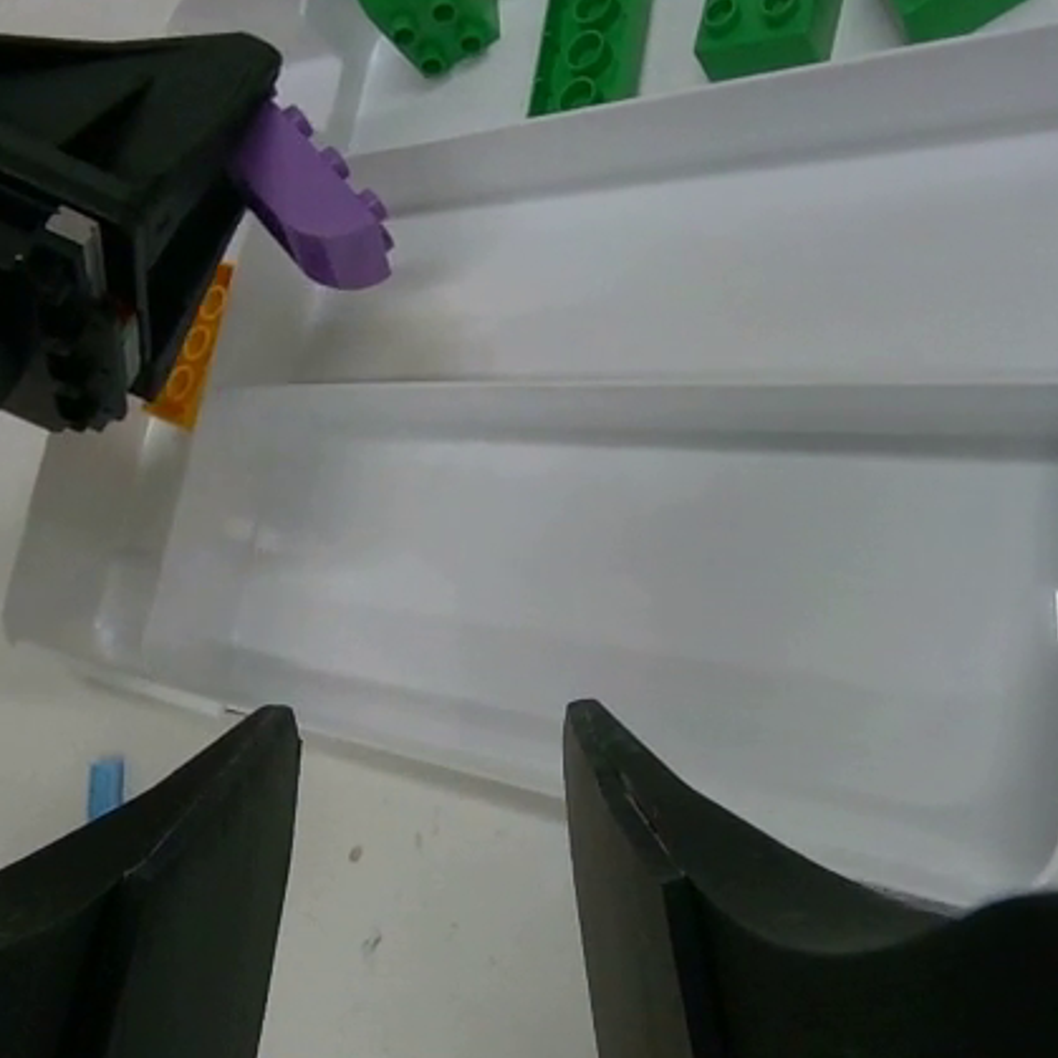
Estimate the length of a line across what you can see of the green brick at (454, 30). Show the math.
True size ≈ 4.0 cm
Endpoints: (380, 30), (498, 30)
Apparent size = 498 − 380 = 118 px
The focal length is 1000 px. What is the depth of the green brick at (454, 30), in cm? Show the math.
Distance from the camera = focal length × true size ÷ apparent size = 1000 × 4.0 ÷ 118 = 33.9 cm
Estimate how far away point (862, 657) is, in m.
0.23
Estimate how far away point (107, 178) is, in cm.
20.8
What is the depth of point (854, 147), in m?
0.26
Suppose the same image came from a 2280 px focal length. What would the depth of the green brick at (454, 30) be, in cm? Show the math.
Distance from the camera = focal length × true size ÷ apparent size = 2280 × 4.0 ÷ 118 = 77.3 cm
